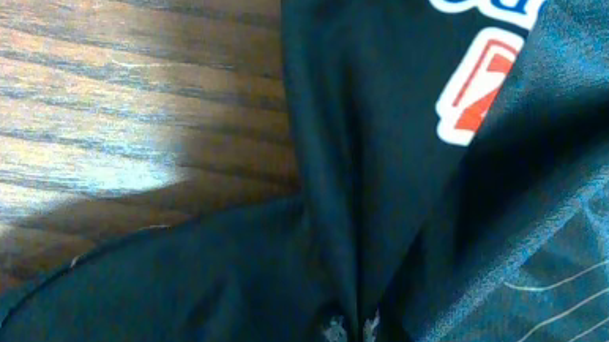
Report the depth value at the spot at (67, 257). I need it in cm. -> 15.0
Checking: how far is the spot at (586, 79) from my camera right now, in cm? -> 13.9
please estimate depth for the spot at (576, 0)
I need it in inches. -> 5.3
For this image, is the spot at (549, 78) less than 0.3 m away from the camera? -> yes
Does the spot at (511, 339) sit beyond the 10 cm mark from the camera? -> yes
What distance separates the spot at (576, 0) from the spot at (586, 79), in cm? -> 2.3
